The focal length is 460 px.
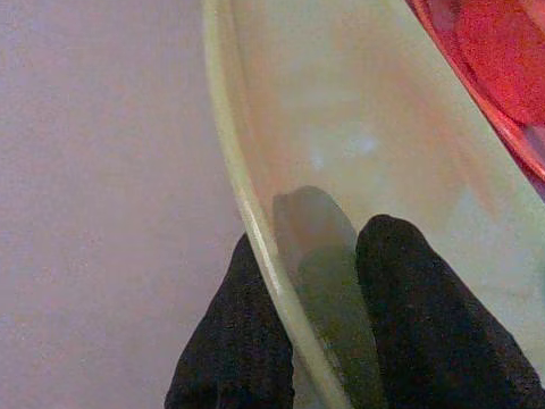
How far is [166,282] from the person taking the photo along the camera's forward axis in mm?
116

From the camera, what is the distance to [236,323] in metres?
0.066

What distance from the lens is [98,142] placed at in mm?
122

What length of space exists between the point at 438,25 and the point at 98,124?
205 millimetres

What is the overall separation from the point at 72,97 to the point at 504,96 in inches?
8.44

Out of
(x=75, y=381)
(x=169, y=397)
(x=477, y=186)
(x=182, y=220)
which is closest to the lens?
(x=169, y=397)

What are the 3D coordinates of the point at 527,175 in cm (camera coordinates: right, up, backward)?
(14.6, 1.6, -25.7)

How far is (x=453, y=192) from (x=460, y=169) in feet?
0.048

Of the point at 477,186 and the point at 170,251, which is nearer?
the point at 170,251

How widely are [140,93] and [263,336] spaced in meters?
0.094

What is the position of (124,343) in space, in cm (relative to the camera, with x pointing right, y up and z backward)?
(-3.3, -3.2, -10.5)

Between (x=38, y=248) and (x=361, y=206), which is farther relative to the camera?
(x=361, y=206)

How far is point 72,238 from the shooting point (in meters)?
0.109

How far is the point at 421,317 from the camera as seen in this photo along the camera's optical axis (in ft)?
0.214

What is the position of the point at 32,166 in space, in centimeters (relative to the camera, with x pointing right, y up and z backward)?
(-5.6, 0.9, -11.0)

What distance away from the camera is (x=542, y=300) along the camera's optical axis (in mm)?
191

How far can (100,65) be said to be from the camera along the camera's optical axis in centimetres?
13.2

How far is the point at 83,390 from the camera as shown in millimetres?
98

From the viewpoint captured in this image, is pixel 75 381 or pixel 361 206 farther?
pixel 361 206

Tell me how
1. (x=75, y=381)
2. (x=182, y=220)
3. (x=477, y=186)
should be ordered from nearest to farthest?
(x=75, y=381), (x=182, y=220), (x=477, y=186)

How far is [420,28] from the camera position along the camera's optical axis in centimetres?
21.5

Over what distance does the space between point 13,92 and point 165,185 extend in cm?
4.3
